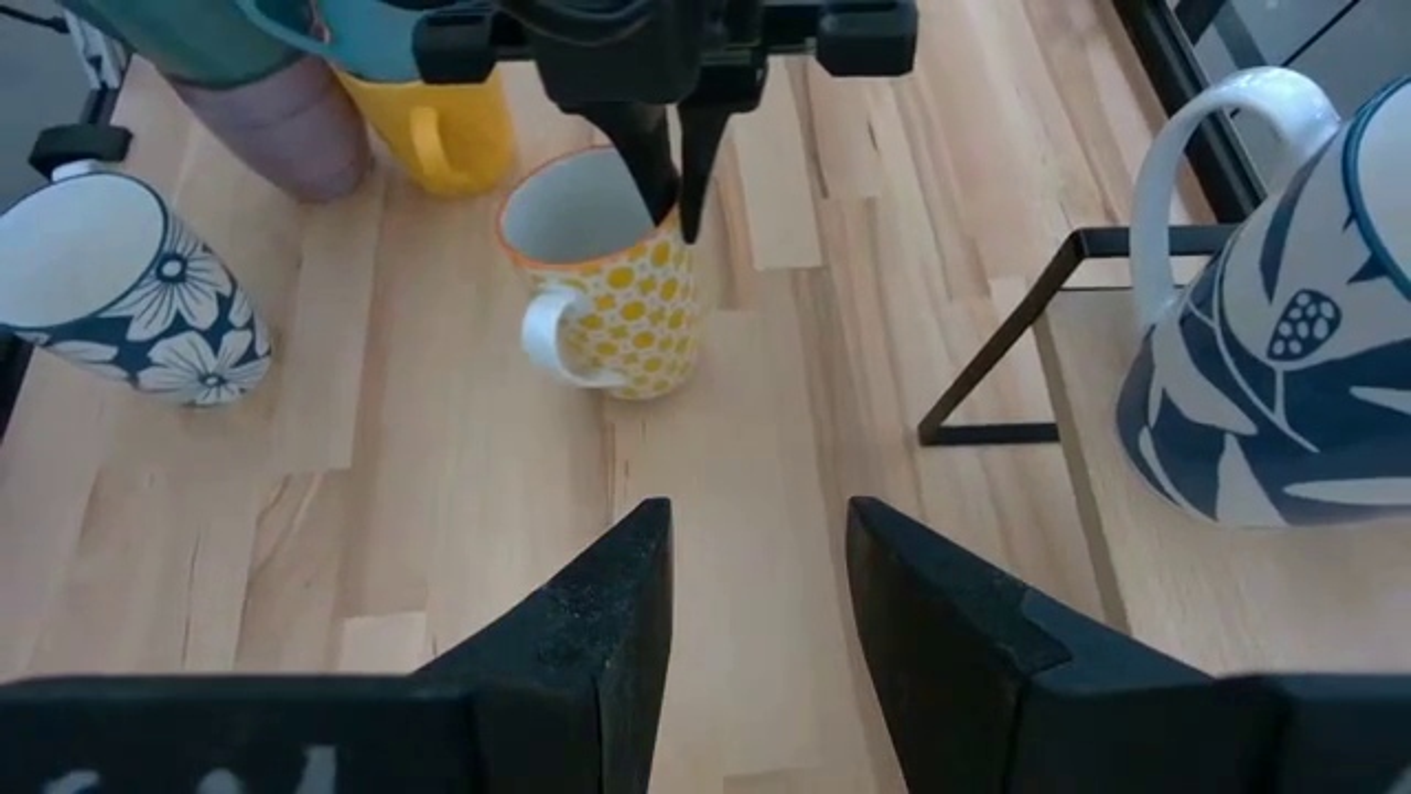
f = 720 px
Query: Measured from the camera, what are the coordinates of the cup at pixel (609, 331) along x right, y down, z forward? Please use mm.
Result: -39, -31, 324
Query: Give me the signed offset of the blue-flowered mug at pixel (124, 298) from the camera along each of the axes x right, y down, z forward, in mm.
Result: -249, -45, 308
